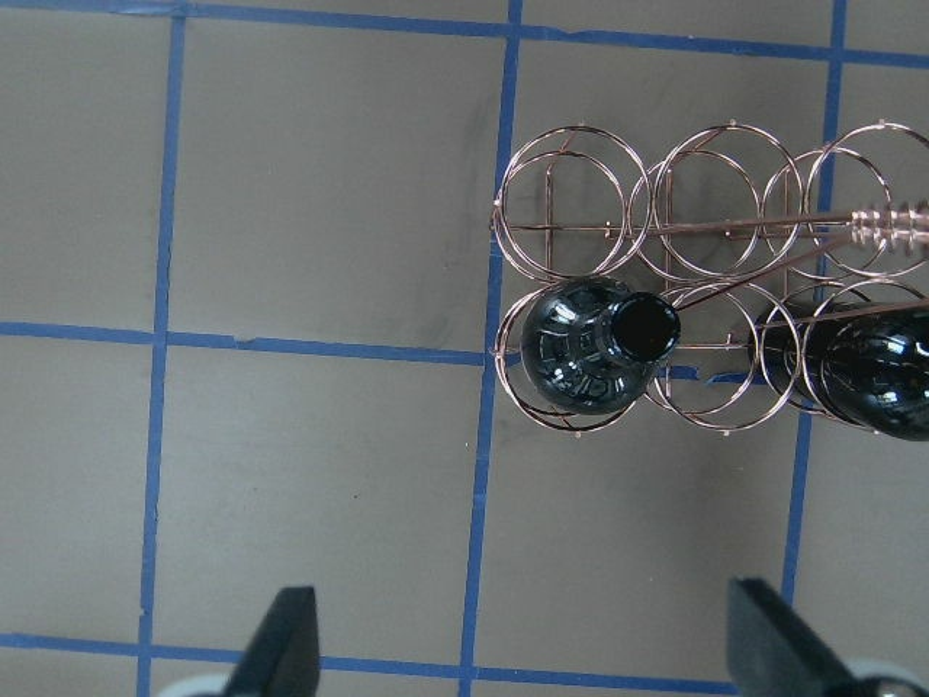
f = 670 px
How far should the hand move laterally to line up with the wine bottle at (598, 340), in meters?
right by 0.040m
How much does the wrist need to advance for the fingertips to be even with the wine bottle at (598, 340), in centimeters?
11.5cm
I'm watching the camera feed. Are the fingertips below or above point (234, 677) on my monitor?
above
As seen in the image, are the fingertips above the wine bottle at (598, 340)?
no
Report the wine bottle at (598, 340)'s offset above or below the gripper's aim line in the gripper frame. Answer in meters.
up by 0.052m
